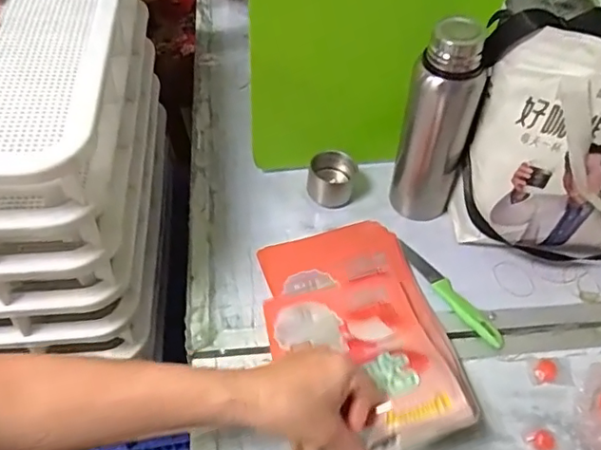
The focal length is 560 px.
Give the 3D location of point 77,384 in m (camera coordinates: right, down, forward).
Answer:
(-0.155, 0.111, 0.394)

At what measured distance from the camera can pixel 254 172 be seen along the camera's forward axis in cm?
78.1

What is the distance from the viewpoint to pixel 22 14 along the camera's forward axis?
2.019 feet

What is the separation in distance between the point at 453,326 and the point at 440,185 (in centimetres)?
18.1

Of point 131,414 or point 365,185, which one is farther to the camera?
point 365,185

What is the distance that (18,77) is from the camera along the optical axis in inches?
21.85

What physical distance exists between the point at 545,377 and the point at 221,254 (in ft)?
1.282

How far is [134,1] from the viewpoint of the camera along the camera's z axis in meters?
0.673

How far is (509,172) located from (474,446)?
11.49 inches

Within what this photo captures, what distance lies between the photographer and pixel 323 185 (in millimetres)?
732

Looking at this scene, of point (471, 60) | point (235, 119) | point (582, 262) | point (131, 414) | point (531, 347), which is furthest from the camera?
point (235, 119)

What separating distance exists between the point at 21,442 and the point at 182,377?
11.3cm

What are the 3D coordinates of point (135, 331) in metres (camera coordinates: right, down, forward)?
(-0.186, 0.120, 0.637)

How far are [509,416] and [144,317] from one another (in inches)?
16.42

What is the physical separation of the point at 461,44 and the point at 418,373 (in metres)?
0.319

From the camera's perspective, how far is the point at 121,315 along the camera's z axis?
616mm

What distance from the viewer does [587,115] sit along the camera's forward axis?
552 mm

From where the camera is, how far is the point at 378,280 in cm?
64.4

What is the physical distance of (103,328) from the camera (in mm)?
608

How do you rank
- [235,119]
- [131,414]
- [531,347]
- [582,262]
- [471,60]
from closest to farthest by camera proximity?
[131,414] → [471,60] → [531,347] → [582,262] → [235,119]

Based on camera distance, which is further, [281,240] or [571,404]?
[281,240]

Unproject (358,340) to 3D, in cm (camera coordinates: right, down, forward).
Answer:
(6.1, 12.0, 58.4)

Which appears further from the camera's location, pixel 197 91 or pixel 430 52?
pixel 197 91
